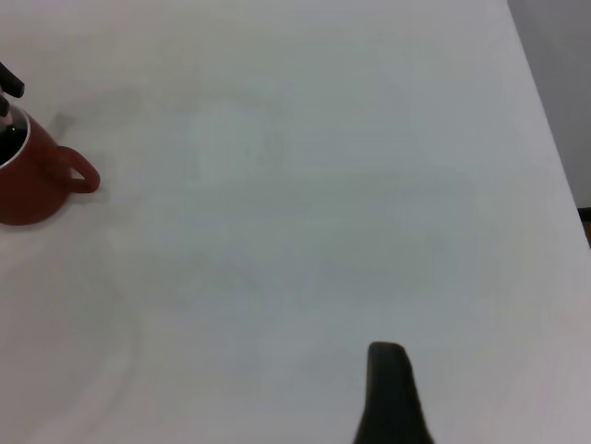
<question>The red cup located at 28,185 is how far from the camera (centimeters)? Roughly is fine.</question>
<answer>approximately 50 centimeters</answer>
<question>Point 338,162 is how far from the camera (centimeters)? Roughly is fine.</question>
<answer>approximately 57 centimeters</answer>
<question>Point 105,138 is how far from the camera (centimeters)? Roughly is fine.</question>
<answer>approximately 59 centimeters</answer>
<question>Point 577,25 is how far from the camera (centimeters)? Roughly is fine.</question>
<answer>approximately 77 centimeters</answer>
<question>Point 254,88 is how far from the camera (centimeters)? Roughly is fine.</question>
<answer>approximately 62 centimeters</answer>
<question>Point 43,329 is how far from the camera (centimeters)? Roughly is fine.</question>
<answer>approximately 50 centimeters</answer>
